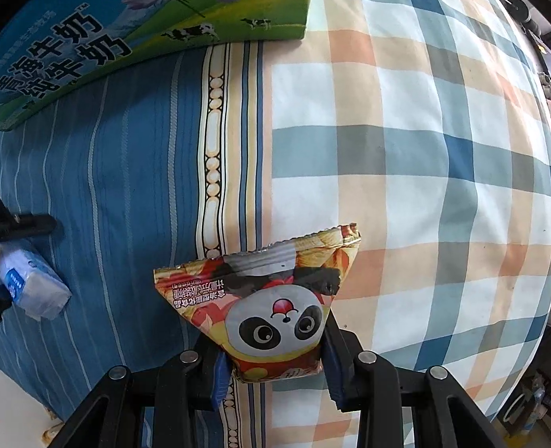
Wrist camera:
Which lies at a shorter distance from the camera: the spot at pixel (121, 161) or the panda-print foil snack bag at (266, 295)? Format: JSON
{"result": "panda-print foil snack bag at (266, 295)"}
Which lies at a shorter distance from the camera: the spot at pixel (99, 312) or the spot at pixel (253, 54)? Format: JSON
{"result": "spot at pixel (253, 54)"}
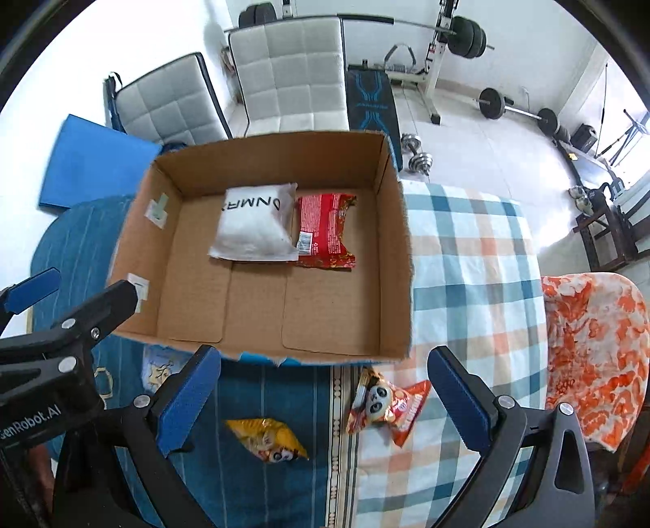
Which lies at a shorter distance from the camera: the spot at pixel (443, 446) or the spot at pixel (481, 323)? Format: JSON
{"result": "spot at pixel (443, 446)"}
Which lies at a shorter distance from the camera: the spot at pixel (299, 468) or the spot at pixel (457, 295)? Format: JSON
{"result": "spot at pixel (299, 468)"}
